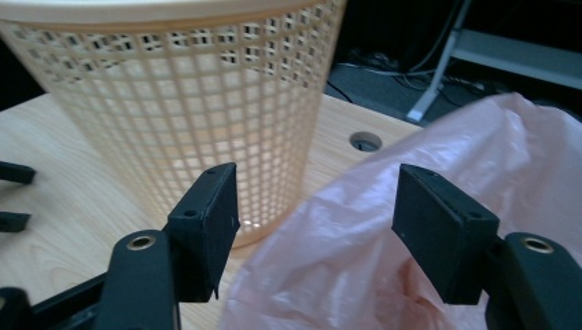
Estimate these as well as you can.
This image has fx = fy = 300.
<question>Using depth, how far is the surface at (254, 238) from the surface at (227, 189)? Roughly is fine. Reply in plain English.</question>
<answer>About 0.24 m apart.</answer>
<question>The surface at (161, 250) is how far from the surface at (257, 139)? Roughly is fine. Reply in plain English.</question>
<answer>Roughly 0.15 m.</answer>
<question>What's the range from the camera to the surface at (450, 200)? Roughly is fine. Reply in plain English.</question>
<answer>I'd say 0.08 m.</answer>
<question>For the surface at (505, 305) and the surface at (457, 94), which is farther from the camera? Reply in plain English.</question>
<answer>I'd go with the surface at (457, 94).</answer>
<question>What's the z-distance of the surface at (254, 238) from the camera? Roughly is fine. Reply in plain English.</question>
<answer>Roughly 0.32 m from the viewpoint.</answer>
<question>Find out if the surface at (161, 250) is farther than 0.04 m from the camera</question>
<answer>Yes</answer>
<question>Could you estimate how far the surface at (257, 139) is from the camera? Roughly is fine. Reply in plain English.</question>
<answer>Approximately 0.21 m.</answer>
